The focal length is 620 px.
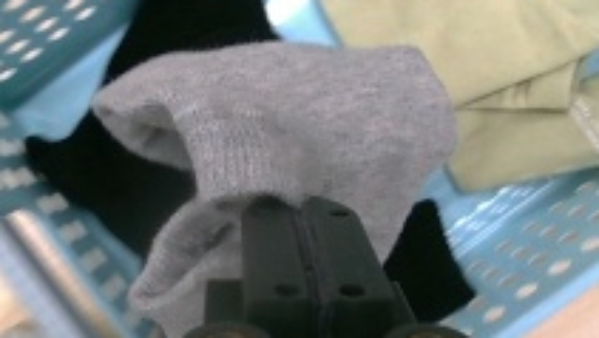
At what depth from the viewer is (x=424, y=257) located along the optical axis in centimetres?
28.6

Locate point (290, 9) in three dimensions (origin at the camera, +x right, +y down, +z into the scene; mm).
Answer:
(-5, -74, 294)

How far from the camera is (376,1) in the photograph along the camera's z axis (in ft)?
0.961

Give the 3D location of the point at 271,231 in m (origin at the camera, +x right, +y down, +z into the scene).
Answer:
(-0.005, 0.010, 0.099)

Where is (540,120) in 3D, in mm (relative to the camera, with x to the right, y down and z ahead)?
(107, -21, 289)

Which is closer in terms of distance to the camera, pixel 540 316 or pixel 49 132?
pixel 540 316

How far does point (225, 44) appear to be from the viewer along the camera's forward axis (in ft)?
0.902

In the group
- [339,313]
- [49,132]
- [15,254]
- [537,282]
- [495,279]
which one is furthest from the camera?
[49,132]

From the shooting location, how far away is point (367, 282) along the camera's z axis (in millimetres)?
84

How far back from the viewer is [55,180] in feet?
0.809

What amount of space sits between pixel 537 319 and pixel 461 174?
89 mm

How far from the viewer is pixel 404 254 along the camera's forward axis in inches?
11.33

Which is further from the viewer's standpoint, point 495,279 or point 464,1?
point 464,1

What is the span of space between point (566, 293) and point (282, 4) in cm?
17.2

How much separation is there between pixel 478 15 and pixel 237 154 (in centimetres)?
20.1

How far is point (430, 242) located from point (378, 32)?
0.326ft

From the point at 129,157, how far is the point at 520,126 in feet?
0.579

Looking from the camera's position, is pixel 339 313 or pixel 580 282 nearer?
pixel 339 313

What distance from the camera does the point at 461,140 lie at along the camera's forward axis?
0.981 ft

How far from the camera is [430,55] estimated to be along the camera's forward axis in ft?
0.959

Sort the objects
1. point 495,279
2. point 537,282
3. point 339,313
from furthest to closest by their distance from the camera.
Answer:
point 495,279, point 537,282, point 339,313

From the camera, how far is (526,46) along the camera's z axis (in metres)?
0.284

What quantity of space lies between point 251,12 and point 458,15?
0.304ft
